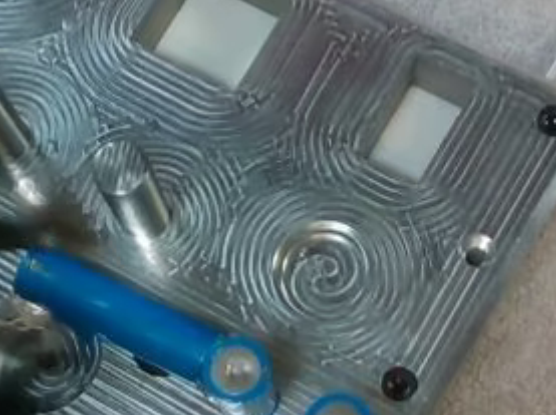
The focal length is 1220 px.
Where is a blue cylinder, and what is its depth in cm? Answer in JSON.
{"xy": [85, 299], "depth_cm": 36.4}
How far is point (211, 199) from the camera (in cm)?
38.5
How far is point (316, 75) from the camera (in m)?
0.391
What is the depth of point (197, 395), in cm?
37.1
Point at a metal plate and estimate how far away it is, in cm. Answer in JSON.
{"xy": [298, 245], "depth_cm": 37.8}
